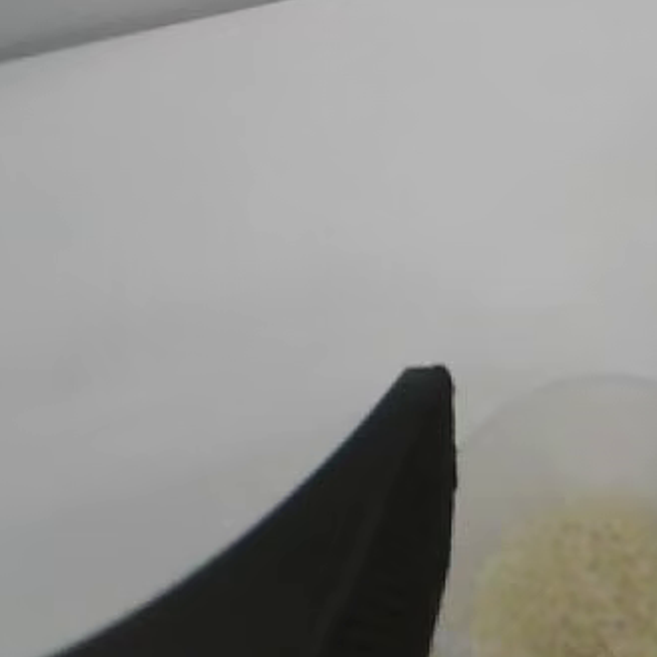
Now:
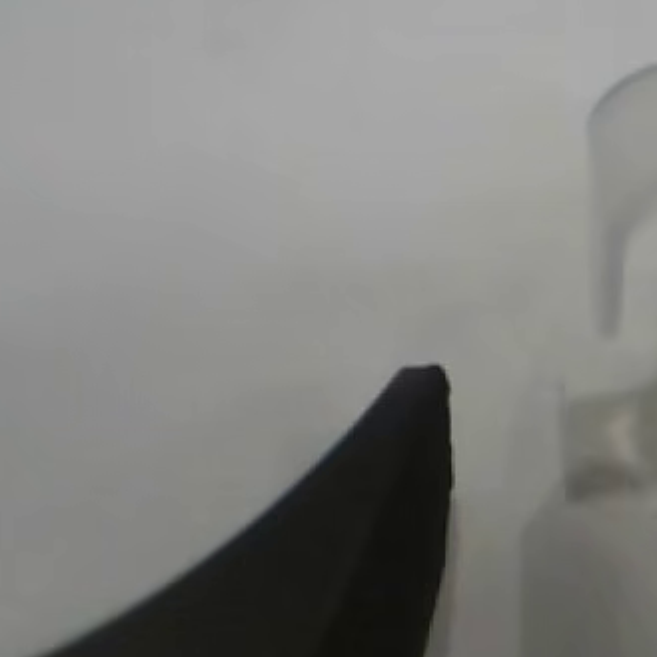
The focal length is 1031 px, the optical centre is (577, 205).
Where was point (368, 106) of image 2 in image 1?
[187, 420]
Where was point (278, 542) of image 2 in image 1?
on the gripper
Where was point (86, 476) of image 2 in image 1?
out of view
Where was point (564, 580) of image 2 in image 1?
out of view
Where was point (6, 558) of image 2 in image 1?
out of view
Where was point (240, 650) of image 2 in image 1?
on the gripper
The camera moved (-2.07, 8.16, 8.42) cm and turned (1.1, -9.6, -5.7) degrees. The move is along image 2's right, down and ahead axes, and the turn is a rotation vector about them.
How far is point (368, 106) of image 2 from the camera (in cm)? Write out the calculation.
Match in image 1: (187, 420)
Lens distortion: small
Corrected for the turn = (187, 420) rotated by (-1.1, 9.6, 5.7) degrees = (354, 400)
Disparity in y = 400 - 106 = 294 px
Pixels from centre = 400 - 205 = 195 px
Depth = (focal length * move down - pixels from centre * move ahead) / disparity = (1031 * 8.16 - 195 * 8.42) / 294 = (8412.96 - 1641.9) / 294 = 6771.06 / 294 = 23.0 cm
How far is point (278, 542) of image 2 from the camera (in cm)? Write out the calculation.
Match in image 1: it moves with the camera, so can't triangulate
Depth: about 8.2 cm
